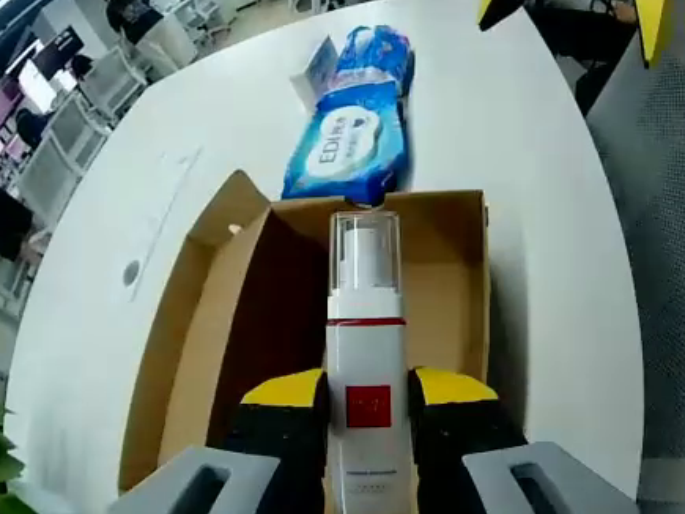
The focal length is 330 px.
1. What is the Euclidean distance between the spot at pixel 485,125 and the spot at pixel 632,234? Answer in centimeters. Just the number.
19.7
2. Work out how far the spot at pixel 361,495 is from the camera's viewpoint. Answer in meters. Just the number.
0.096
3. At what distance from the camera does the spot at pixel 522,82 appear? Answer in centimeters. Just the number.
32.9
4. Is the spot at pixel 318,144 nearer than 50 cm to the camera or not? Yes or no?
Yes
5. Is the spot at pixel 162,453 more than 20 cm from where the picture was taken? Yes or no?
Yes
